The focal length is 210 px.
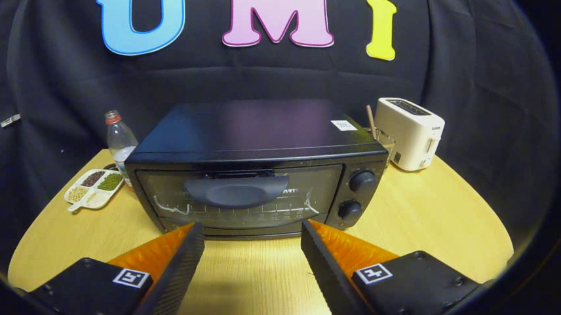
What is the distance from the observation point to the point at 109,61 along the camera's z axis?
16.51 inches

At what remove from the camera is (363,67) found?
0.65m

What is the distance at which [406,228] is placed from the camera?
0.34 meters

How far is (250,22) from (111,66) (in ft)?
1.46

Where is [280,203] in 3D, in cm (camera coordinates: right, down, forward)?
(0.1, 6.7, 26.8)

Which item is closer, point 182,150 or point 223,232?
point 182,150

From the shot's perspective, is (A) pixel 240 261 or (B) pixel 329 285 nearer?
(B) pixel 329 285

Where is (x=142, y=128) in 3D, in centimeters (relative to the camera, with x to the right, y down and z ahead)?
(-42.8, -9.8, 56.4)

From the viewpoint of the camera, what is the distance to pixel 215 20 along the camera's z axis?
0.46 metres

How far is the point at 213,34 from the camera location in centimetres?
48.1

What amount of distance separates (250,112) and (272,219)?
7.54 inches

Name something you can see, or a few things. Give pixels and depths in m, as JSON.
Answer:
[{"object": "black toaster oven", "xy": [257, 168], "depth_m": 0.226}]

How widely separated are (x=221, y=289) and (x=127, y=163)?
234 mm

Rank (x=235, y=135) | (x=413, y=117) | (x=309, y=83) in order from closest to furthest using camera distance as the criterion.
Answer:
(x=235, y=135) < (x=413, y=117) < (x=309, y=83)

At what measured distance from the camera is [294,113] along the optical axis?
1.102ft

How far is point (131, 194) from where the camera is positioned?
14.92 inches

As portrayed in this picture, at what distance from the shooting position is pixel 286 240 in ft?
1.09

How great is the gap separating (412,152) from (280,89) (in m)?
0.43
